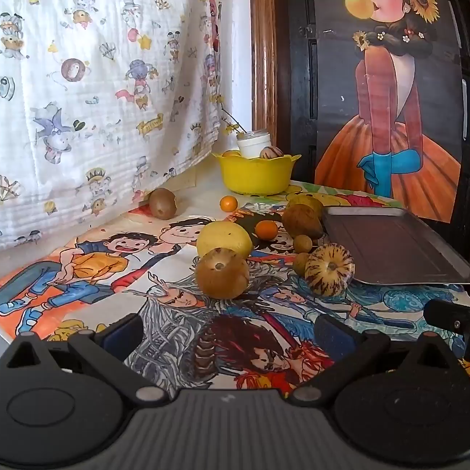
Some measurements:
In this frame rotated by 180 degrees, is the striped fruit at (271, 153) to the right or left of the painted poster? right
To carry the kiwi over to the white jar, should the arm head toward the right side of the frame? yes
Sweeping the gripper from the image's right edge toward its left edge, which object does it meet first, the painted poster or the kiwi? the painted poster
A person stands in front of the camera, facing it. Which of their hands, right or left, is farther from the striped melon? right
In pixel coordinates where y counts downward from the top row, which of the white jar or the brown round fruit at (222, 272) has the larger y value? the brown round fruit
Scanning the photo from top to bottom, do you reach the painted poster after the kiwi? no
